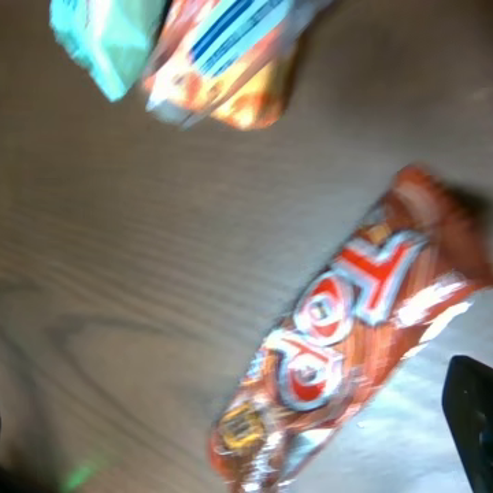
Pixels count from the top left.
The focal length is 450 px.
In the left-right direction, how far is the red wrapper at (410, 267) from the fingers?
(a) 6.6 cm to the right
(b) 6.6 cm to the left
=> a
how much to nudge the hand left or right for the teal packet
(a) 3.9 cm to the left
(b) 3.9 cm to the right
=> a
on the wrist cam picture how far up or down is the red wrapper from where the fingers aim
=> 0.4 cm up
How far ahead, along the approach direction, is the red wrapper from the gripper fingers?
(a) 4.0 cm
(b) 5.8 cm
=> b
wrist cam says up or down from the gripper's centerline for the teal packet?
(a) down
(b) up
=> b
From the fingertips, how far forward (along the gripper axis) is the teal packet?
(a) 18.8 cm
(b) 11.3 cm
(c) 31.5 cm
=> b
